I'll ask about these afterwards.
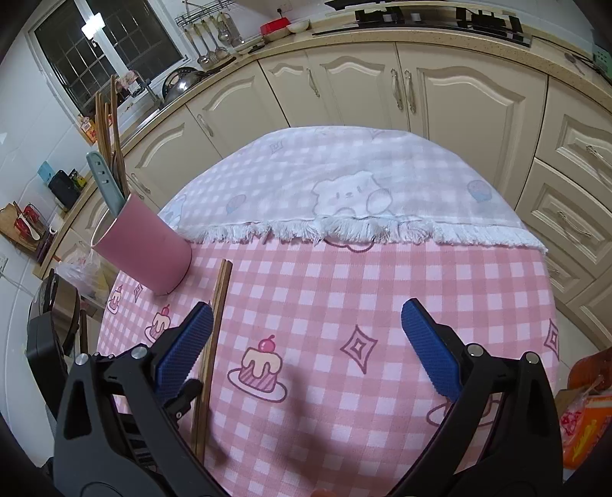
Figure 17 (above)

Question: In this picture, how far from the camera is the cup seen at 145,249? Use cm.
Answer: 20.4 cm

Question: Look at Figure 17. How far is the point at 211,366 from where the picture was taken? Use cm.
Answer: 17.2 cm

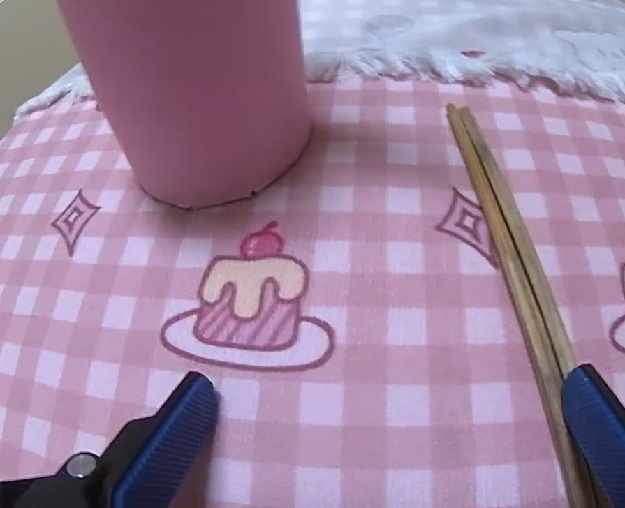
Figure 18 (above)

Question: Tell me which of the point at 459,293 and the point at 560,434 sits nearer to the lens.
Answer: the point at 560,434

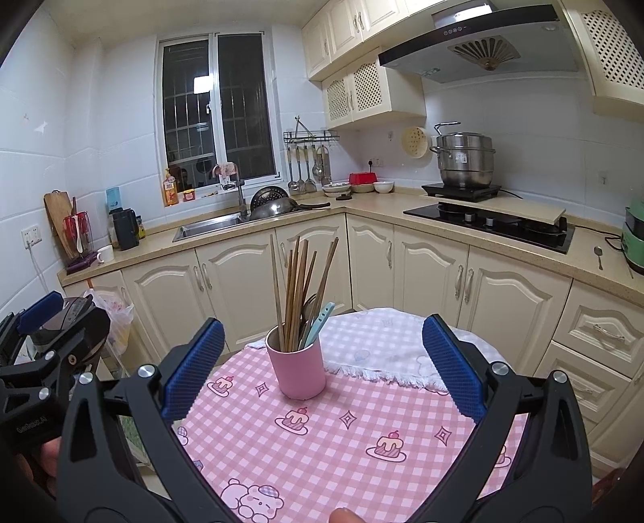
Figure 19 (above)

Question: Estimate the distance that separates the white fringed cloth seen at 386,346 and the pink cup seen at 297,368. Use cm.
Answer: 20.1 cm

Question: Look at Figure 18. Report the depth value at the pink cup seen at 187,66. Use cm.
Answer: 11.2 cm

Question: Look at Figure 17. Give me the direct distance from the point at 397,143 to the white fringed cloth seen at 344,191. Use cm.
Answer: 9.4 cm

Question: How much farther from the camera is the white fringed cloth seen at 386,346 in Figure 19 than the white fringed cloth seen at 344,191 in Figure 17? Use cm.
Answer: 21.6 cm

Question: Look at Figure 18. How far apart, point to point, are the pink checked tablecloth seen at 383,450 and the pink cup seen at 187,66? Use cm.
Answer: 11.9 cm

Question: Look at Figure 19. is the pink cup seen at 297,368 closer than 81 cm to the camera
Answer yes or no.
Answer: yes

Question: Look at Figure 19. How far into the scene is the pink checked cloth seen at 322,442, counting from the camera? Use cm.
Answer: 26.7 cm

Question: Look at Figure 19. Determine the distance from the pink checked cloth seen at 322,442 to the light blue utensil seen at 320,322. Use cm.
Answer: 18.1 cm

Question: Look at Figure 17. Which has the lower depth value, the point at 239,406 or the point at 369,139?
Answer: the point at 239,406

